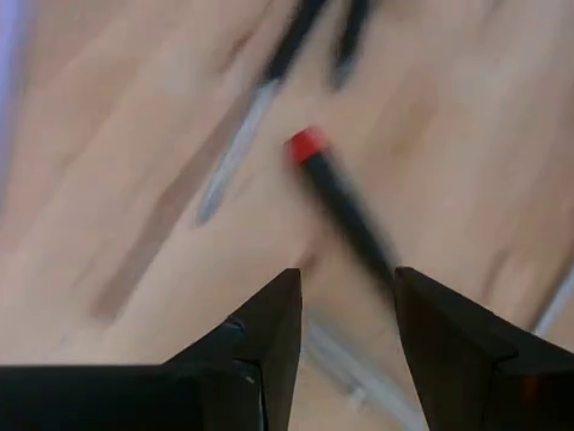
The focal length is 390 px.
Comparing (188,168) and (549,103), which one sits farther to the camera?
(549,103)

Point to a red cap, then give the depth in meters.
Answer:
(307, 145), 0.142 meters

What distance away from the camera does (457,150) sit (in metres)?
0.161

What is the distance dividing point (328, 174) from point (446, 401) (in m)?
0.086

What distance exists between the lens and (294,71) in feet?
0.523

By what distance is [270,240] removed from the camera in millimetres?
147

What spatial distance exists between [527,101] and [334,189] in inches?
4.14

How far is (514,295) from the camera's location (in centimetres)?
15.2

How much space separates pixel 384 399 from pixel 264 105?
122mm

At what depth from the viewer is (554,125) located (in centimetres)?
16.7

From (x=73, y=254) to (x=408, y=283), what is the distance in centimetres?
11.4

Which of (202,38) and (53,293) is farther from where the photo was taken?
(202,38)

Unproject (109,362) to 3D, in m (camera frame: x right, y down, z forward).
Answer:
(-0.060, 0.050, 0.135)

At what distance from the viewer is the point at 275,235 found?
0.148 meters

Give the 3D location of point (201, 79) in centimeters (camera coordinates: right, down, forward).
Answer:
(-3.3, -5.3, 15.5)

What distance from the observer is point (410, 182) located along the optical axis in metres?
0.156

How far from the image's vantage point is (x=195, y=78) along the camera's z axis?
15.5 centimetres
